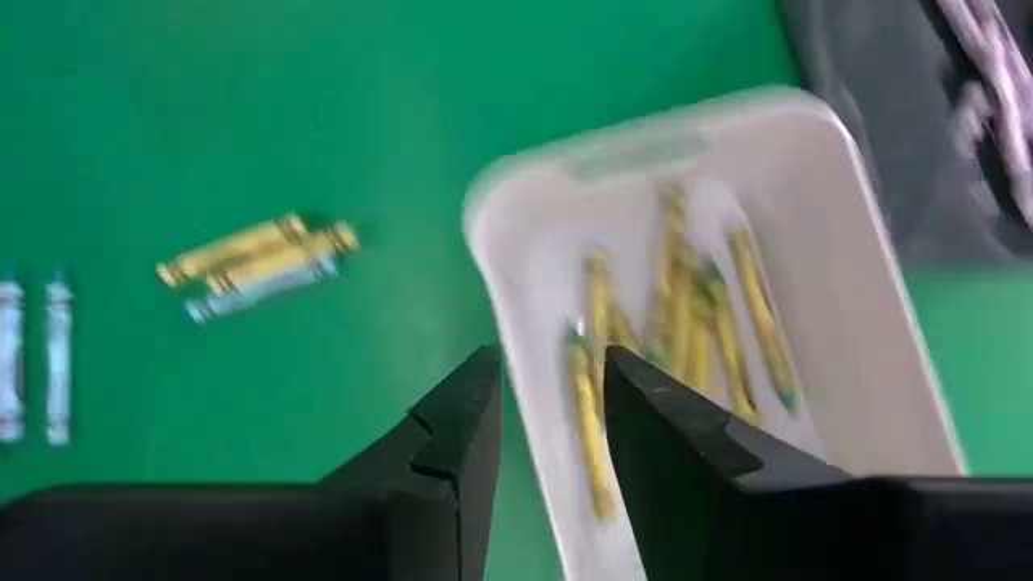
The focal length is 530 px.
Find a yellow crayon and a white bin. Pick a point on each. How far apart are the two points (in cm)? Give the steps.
Yellow crayon: at (275, 233), depth ≈ 26.4 cm
White bin: at (560, 200), depth ≈ 22.7 cm
Gap across the image ≈ 14.1 cm
Depth gap = 26.4 - 22.7 = 3.7 cm
Distance = sqrt(gap across the image^2 + depth gap^2) = sqrt(14.1^2 + 3.7^2) = 14.6 cm
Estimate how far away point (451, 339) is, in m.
0.26
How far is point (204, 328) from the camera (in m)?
0.27
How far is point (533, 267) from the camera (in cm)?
25.8
